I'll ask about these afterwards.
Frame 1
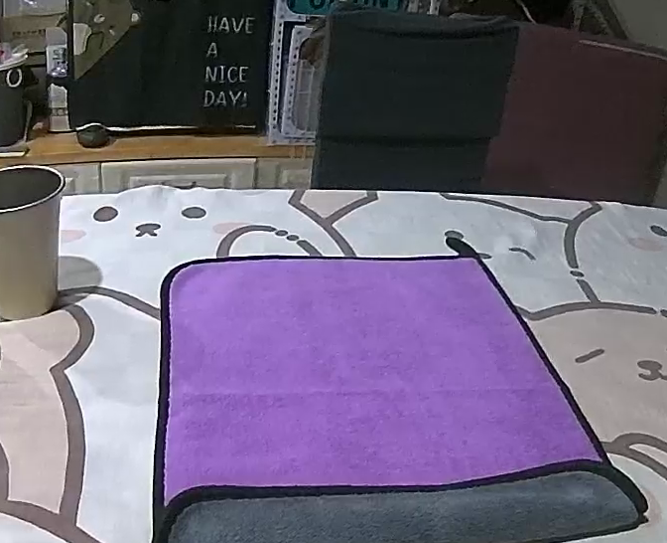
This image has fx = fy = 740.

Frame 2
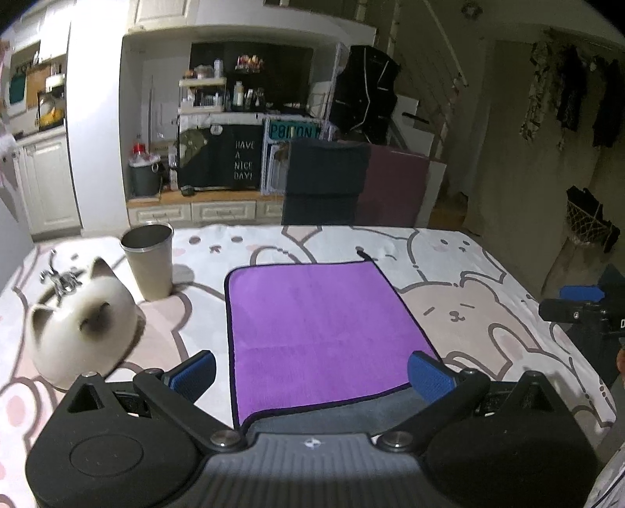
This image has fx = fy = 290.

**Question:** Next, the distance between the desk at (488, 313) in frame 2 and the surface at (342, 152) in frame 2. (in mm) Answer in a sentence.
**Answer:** The straight-line distance between the desk at (488, 313) in frame 2 and the surface at (342, 152) in frame 2 is 943 millimeters.

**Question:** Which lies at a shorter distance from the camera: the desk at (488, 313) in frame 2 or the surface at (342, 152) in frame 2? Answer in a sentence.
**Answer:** The desk at (488, 313) in frame 2 and the surface at (342, 152) in frame 2 differ in depth, and the closer of them is the desk at (488, 313) in frame 2.

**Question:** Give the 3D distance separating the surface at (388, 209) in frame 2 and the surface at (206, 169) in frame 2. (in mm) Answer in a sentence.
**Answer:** Measured point to point, the surface at (388, 209) in frame 2 and the surface at (206, 169) in frame 2 are 1410 millimeters apart.

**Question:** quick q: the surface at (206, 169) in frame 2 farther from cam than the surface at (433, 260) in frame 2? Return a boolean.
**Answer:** True

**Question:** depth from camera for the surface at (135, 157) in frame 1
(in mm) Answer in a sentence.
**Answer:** The distance from the camera to the surface at (135, 157) in frame 1 is 2219 millimeters.

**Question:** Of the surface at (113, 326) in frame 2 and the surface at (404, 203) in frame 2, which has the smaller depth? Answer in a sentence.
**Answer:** Of the surface at (113, 326) in frame 2 and the surface at (404, 203) in frame 2, the lower depth value goes to the surface at (113, 326) in frame 2.

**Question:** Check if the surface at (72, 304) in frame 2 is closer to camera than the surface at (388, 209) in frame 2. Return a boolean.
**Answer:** True

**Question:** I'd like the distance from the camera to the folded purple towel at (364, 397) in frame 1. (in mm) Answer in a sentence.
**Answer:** In camera coordinates, the folded purple towel at (364, 397) in frame 1 has a depth of 513 millimeters.

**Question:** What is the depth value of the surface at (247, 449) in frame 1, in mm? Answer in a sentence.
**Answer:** The camera sees the surface at (247, 449) in frame 1 at a depth of 454 millimeters.

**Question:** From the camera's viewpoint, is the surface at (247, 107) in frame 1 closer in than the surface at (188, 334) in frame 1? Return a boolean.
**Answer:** False

